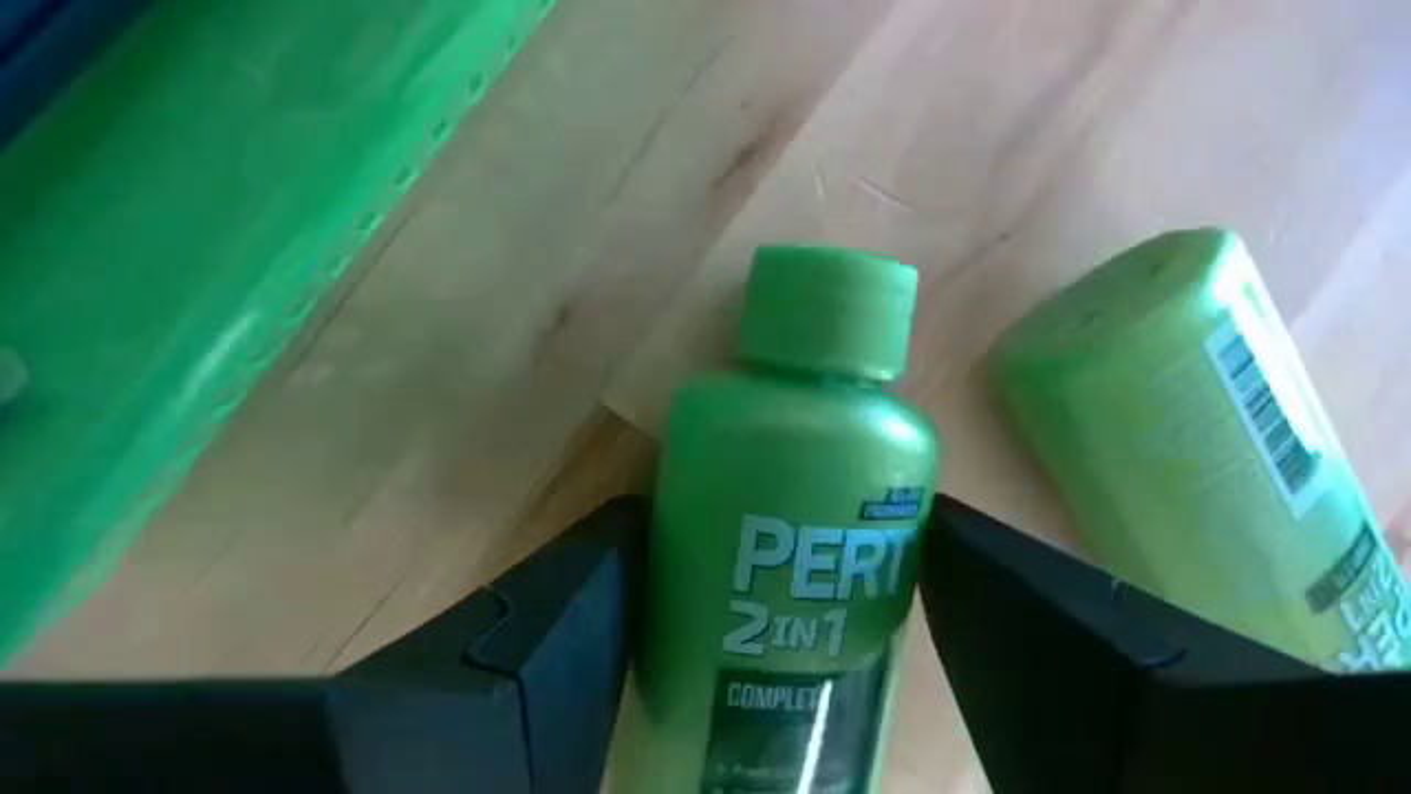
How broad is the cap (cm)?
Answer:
1.5 cm.
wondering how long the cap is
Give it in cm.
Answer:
2.1 cm.
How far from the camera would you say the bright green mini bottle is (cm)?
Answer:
8.2 cm.
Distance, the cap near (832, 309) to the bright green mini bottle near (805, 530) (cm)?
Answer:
2.6 cm.
